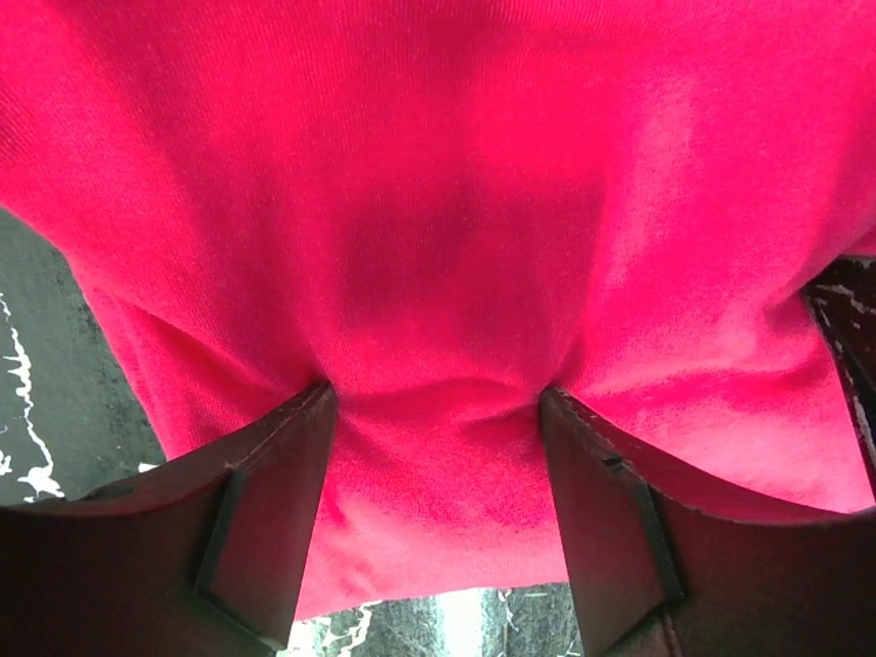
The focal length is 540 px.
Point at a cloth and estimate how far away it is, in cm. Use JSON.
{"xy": [445, 208], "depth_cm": 12.6}
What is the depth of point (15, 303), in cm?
13.9
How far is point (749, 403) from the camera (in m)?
0.159
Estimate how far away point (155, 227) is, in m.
0.118
